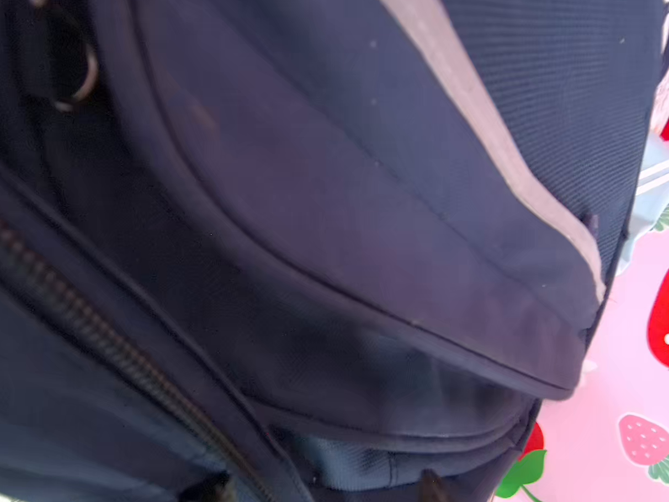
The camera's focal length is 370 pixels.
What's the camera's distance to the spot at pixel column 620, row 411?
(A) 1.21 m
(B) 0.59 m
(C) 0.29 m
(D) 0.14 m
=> (B)
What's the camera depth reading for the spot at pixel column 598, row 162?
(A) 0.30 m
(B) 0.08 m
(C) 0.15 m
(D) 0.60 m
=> (C)
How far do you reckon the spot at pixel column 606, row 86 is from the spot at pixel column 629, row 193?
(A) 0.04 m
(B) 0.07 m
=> (B)
